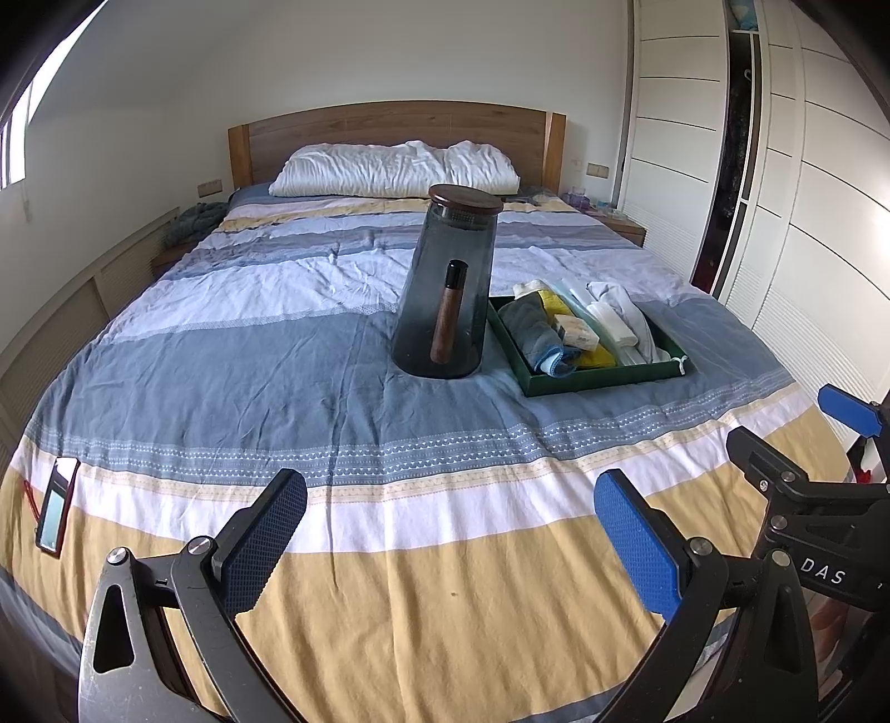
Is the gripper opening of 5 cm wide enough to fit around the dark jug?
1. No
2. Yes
1.
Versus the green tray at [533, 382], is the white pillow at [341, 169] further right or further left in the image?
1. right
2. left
2.
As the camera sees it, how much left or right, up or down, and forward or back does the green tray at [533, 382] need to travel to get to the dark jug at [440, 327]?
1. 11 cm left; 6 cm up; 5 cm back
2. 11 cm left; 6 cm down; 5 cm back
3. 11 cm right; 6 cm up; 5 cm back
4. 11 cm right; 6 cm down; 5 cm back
1.
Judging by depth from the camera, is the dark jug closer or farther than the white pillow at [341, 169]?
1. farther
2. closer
2.
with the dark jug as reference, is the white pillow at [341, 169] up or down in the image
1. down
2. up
2.
